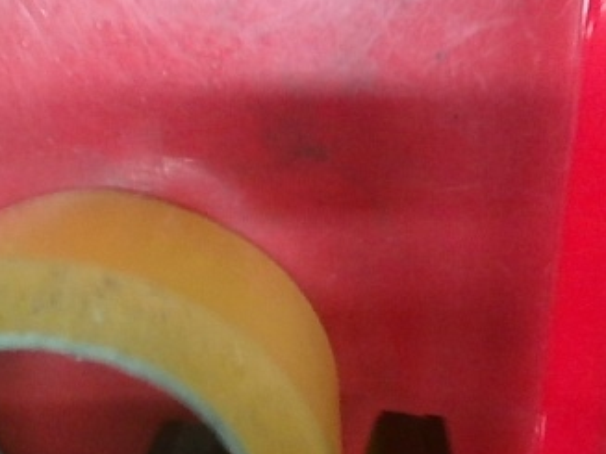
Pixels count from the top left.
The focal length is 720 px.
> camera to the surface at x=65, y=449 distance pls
7.6 inches
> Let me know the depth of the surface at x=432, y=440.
5.4 inches
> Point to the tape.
x=80, y=290
